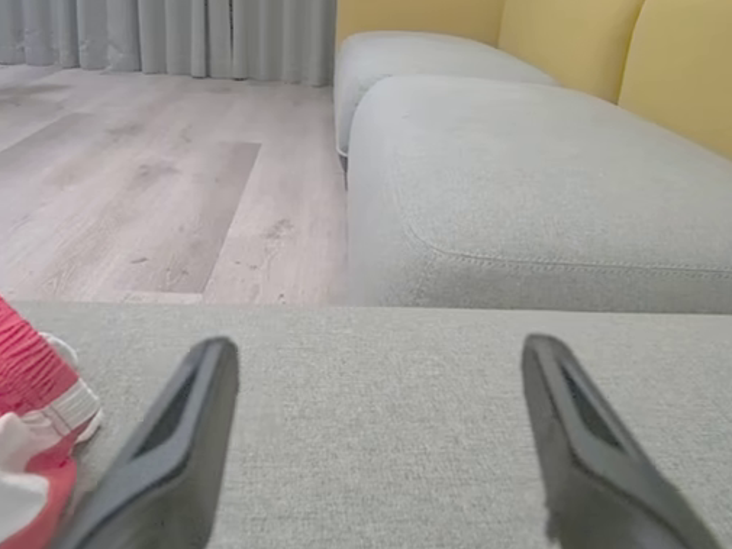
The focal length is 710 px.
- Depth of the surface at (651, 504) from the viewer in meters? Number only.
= 0.07
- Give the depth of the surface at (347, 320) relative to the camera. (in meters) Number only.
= 0.42
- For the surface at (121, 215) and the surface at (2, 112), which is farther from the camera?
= surface at (2, 112)
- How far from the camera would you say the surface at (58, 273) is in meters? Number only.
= 1.34
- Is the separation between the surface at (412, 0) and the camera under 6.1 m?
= yep
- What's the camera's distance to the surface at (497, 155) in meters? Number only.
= 0.88
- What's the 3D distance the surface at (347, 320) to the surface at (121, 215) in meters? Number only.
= 1.36
